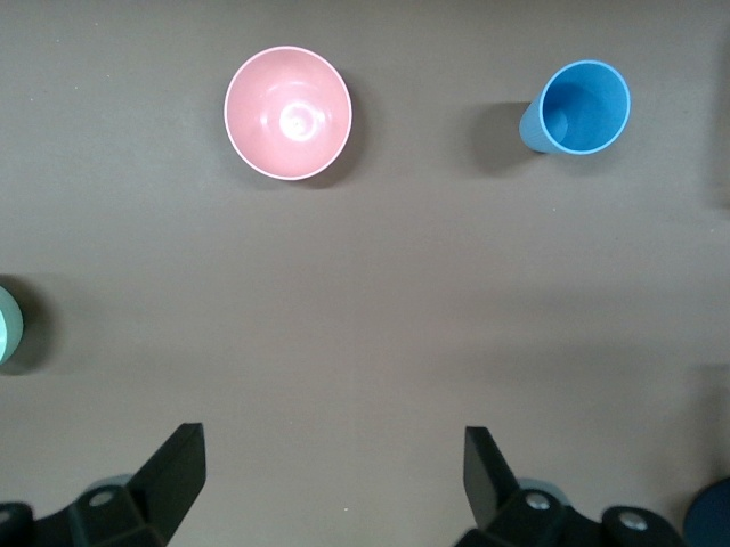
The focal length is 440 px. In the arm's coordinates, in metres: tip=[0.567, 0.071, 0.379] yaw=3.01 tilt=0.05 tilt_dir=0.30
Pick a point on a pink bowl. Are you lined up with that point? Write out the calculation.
Pink bowl: at (288, 111)
Spot straight below the gripper: (370, 281)
Error right in the picture ≈ -0.093 m
Error up in the picture ≈ 0.201 m
Picture right, in the arm's axes = (cos(yaw), sin(yaw)) = (cos(3.01), sin(3.01)) = (-0.991, 0.131)
Picture up, in the arm's axes = (-sin(yaw), cos(yaw)) = (-0.131, -0.991)
Move = error right × picture right + error up × picture up = -0.093 × (-0.991, 0.131) + 0.201 × (-0.131, -0.991) = (0.066, -0.211) m
New position = tip + move = (0.567, 0.071) + (0.066, -0.211) = (0.633, -0.140) m
Length of the move = √(0.066² + (-0.211)²) = 0.221 m
Lined up (within 0.02 m)? 0.221 ≥ 0.02, so no
